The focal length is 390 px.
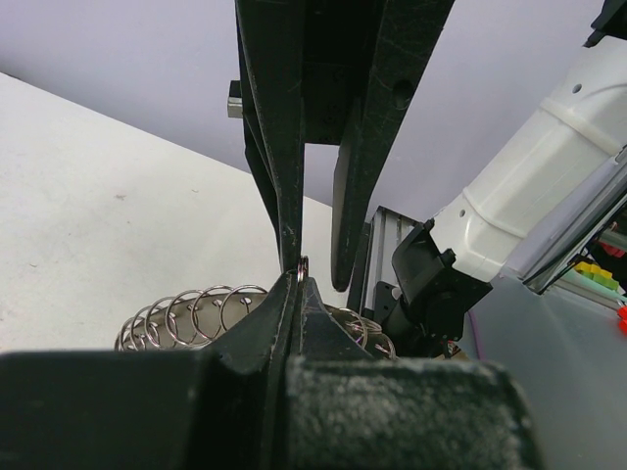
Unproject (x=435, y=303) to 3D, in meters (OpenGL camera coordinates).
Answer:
(0.110, -0.057, -0.342)

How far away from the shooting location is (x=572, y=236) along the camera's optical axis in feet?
1.972

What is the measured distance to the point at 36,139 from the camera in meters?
0.523

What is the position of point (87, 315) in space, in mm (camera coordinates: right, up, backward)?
(-204, -70, -349)

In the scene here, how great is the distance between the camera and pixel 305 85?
14.5 centimetres

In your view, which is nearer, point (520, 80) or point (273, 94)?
point (273, 94)

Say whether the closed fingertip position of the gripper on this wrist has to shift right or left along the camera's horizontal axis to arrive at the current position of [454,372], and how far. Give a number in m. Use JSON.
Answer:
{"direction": "right", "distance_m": 0.017}

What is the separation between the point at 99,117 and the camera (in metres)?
0.625

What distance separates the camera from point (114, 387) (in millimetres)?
32

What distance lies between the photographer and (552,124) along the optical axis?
280mm

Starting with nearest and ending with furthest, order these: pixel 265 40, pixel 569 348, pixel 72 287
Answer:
1. pixel 265 40
2. pixel 72 287
3. pixel 569 348

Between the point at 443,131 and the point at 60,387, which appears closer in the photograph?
the point at 60,387

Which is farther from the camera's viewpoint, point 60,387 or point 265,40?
point 265,40

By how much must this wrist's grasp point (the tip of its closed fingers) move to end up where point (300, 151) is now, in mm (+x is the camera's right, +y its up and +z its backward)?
(1, 49, 10)

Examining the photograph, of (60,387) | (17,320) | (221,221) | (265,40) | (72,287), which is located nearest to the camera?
(60,387)

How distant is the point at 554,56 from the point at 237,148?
0.495 m

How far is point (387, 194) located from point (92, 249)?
45.9 centimetres

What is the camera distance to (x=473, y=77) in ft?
1.791

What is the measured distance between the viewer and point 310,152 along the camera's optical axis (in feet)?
2.127

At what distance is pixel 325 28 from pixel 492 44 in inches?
19.64

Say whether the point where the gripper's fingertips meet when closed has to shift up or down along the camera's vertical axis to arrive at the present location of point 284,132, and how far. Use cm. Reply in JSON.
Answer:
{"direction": "up", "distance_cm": 5.5}

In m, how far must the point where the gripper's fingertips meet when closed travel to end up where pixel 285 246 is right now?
0.015

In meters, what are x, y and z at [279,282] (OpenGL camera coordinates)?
(-0.011, -0.015, -0.132)

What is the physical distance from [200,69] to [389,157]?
1.109 ft

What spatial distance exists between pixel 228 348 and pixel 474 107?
1.950 ft

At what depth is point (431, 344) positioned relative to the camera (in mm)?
396

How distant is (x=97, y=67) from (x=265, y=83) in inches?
26.48
